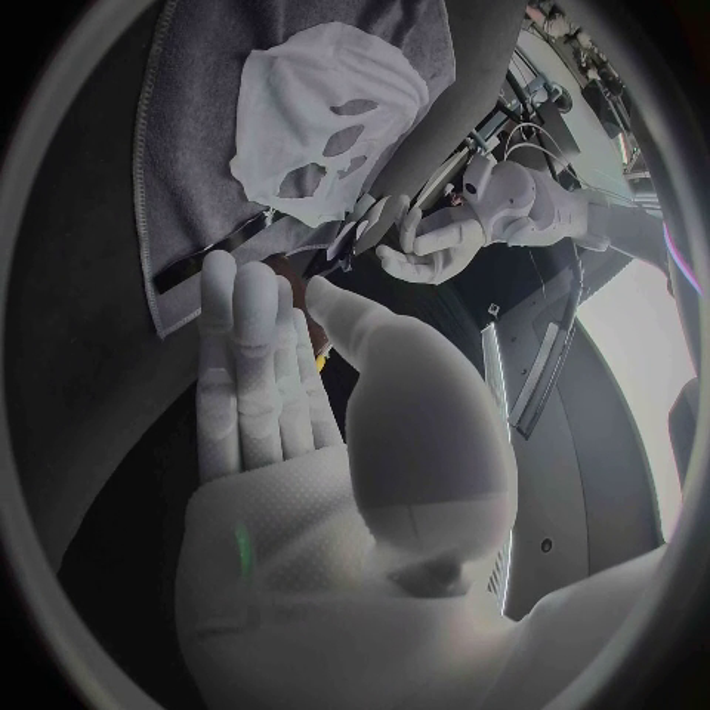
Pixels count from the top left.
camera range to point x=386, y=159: 0.242 m
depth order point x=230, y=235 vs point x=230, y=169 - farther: point x=230, y=235
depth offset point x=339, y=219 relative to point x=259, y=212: 0.107 m
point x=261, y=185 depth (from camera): 0.123 m
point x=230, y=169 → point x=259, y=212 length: 0.052 m
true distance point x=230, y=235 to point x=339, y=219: 0.161 m
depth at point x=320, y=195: 0.192 m
